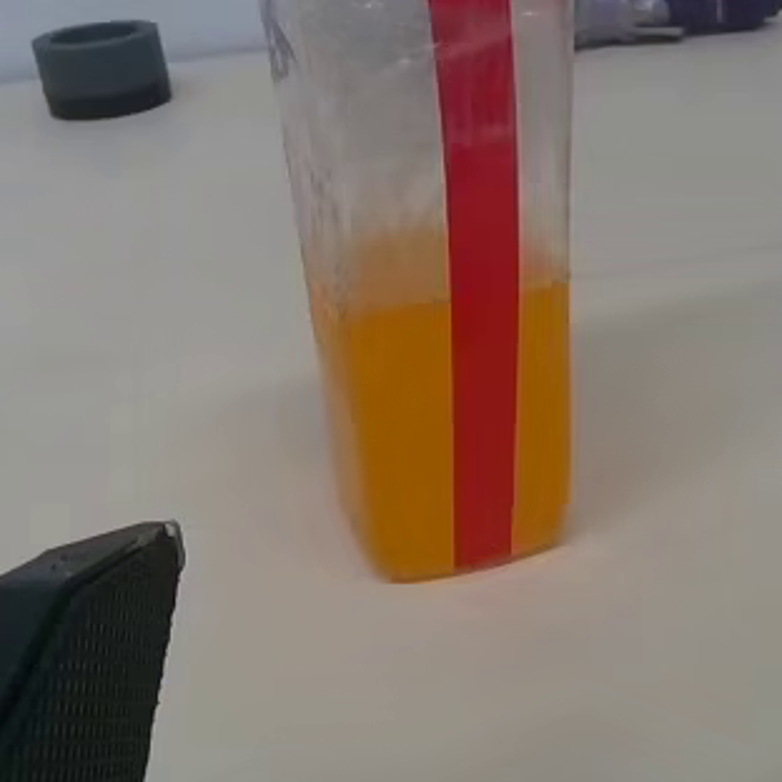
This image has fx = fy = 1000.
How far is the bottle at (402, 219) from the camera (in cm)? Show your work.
Real size ≈ 4.8 cm
Edges: (296, 223), (569, 215)
Apparent size = √((569 - 296)² + (223 - 215)²) = 273 px
Depth = focal length · real size / apparent size = 1000 · 4.8 / 273 = 17.6 cm
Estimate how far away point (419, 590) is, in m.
0.196
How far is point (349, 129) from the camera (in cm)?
15.9
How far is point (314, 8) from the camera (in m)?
0.152
